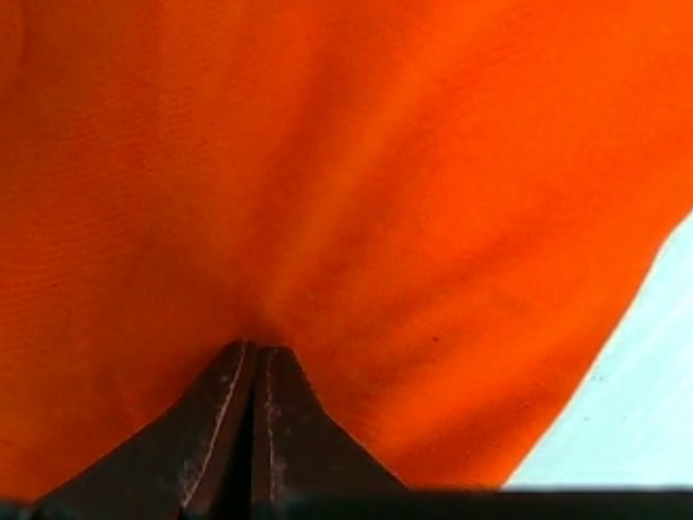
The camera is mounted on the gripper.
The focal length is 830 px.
Of the two, pixel (544, 379) and pixel (102, 280), the one nearest the camera is pixel (102, 280).
The distance of pixel (102, 280) from pixel (368, 290) is about 46 mm.
The estimated depth of pixel (577, 3) from the camera is 141 mm.
Judging by eye, pixel (336, 56) is 133 mm from the camera.
